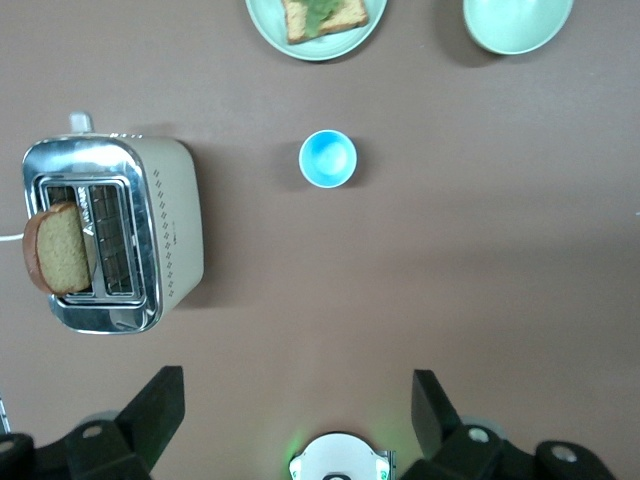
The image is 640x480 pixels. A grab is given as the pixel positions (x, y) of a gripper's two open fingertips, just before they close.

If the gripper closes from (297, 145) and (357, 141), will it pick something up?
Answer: Yes

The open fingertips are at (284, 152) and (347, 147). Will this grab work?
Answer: No

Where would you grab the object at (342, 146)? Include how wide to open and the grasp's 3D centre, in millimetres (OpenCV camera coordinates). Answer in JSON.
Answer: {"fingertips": [[297, 166], [359, 166]], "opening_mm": 89, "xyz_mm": [8, -112, 558]}

